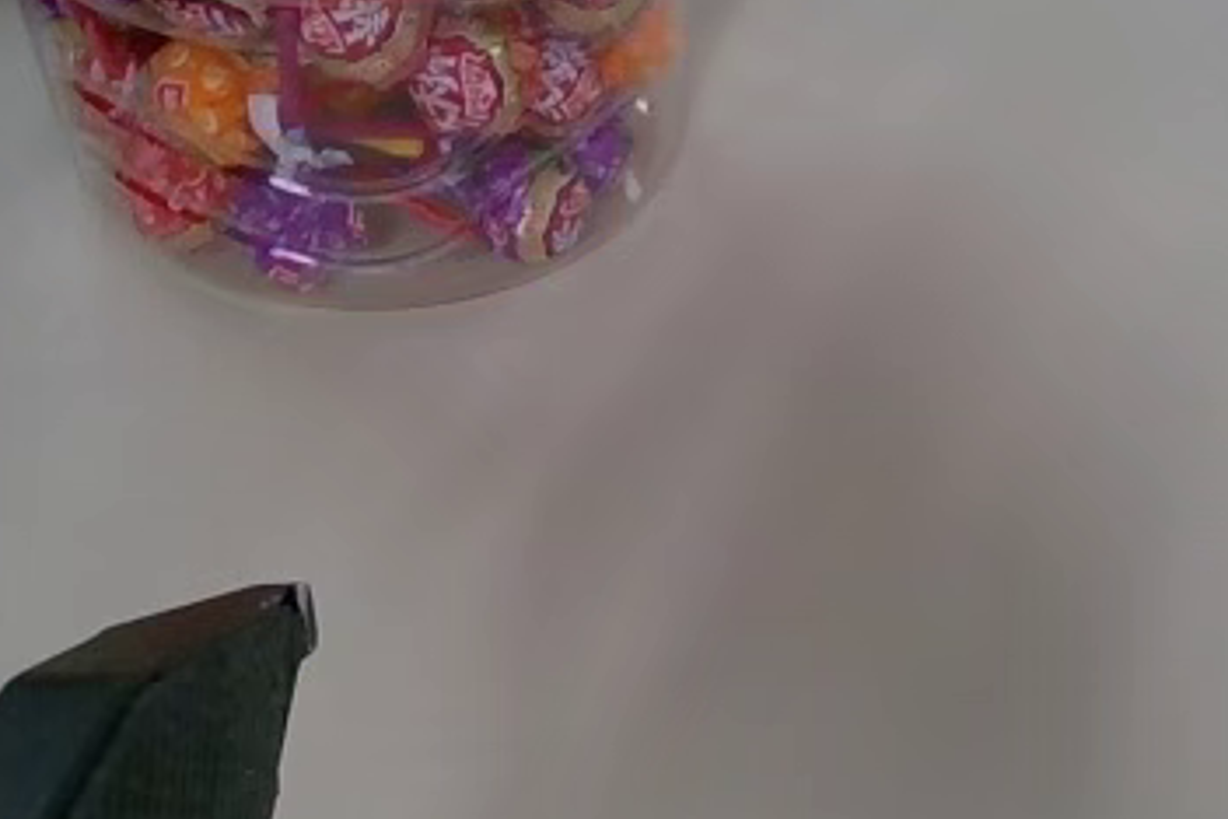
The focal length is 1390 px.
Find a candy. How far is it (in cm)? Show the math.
Position in the image: (470, 85)
Edge pixels: (414, 78), (519, 78)
Size in pixels = 519 - 414 = 105 px
True size ~ 1.7 cm
Depth = focal length * true size / size in pixels = 1390 * 1.7 / 105 = 22.5 cm
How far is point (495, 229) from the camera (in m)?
0.240
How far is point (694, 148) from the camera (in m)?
0.280
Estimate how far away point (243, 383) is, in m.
0.231
